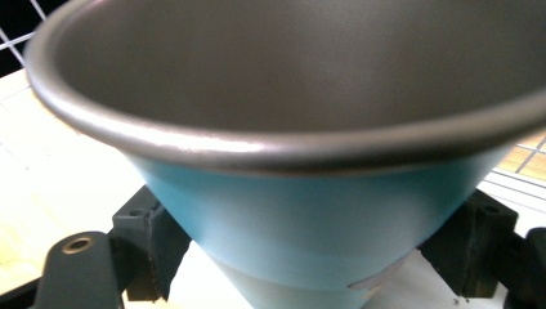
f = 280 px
(1) From the camera's viewpoint, is the spot at 219,280 closer in than the spot at 501,196?
1) Yes
2) No
Solution: 1
(2) What's the distance to the spot at 159,282 from the camera position?
1) 131 mm
2) 241 mm
3) 38 mm
4) 71 mm
Solution: 4
(3) Tell me if the spot at 502,267 is farther away than the spot at 65,209.
1) Yes
2) No
Solution: 2
(4) Estimate depth: the spot at 18,159.
1) 143 mm
2) 89 mm
3) 232 mm
Solution: 3
(5) What is the distance between the camera and the spot at 30,193?
1) 64 mm
2) 36 mm
3) 204 mm
4) 114 mm
Solution: 3
